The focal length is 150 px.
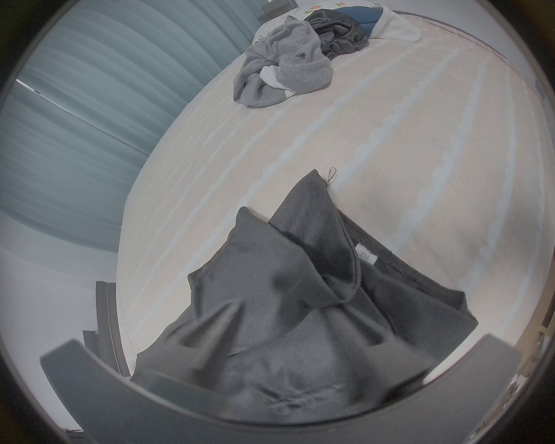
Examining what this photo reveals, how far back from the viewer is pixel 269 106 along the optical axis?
0.234 m

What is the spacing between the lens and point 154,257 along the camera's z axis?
11.88 inches

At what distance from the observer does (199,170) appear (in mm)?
285

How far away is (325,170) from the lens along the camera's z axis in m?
0.151

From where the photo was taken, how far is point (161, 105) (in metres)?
0.819

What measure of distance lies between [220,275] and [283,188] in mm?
133

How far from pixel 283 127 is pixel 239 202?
128 millimetres

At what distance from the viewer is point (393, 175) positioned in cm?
11.6

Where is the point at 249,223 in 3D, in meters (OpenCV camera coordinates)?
(-0.032, 0.002, 0.173)

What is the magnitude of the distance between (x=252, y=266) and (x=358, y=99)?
0.848 ft

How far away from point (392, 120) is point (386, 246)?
0.145 meters

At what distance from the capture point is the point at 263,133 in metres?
0.216

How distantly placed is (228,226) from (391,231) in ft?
0.607

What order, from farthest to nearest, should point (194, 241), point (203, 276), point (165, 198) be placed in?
point (165, 198) → point (194, 241) → point (203, 276)

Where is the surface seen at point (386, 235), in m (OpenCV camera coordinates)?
(0.092, 0.011, 0.110)

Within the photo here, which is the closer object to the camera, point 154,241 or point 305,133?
point 305,133

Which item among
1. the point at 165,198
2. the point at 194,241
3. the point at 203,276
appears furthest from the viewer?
the point at 165,198

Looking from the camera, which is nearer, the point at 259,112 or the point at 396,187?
the point at 396,187

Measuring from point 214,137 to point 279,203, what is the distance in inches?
10.17

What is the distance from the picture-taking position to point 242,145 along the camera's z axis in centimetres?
23.3

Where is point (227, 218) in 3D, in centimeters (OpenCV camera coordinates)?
(-6.9, -0.5, 20.1)

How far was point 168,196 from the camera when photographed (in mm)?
344

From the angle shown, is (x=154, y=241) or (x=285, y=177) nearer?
(x=285, y=177)
